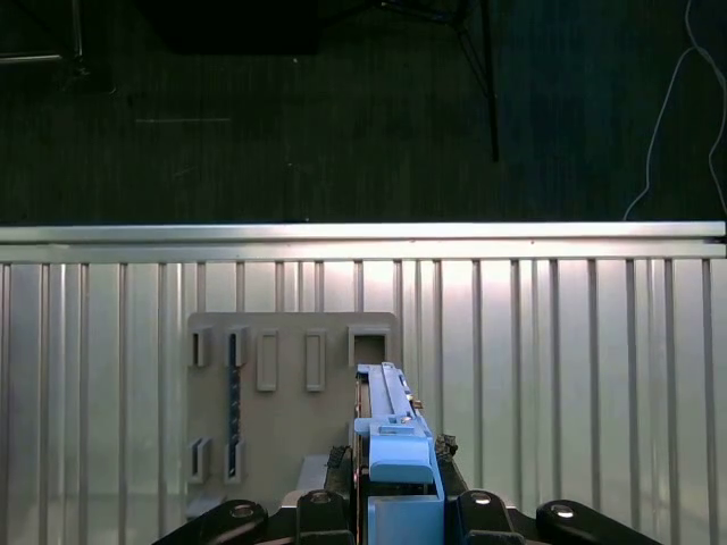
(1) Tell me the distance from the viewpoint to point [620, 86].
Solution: 1295 millimetres.
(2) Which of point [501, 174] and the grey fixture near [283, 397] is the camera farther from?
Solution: Point [501, 174].
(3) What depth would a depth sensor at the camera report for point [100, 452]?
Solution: 445 millimetres.
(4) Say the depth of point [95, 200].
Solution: 1259 millimetres.
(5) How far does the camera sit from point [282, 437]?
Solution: 440 millimetres.
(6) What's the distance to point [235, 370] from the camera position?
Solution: 432 millimetres.
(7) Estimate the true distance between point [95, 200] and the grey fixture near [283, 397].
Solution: 1114 millimetres.
